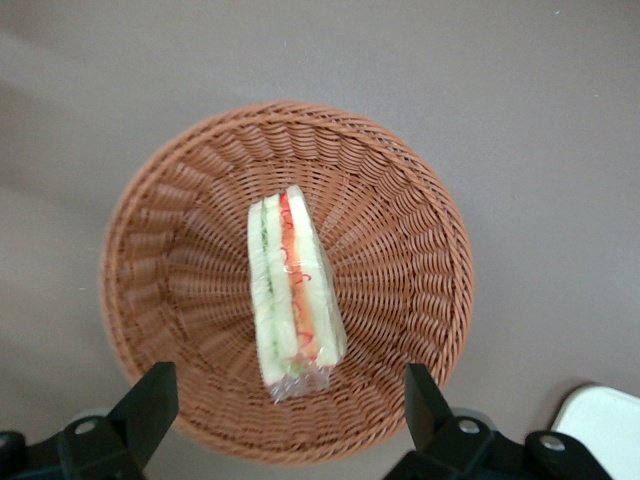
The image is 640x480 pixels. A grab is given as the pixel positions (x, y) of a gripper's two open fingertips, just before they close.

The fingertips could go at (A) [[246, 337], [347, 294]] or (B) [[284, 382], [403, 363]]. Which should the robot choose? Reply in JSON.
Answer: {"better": "A", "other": "finger_hits_object"}

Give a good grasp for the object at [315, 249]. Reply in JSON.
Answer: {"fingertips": [[246, 325], [345, 296]]}

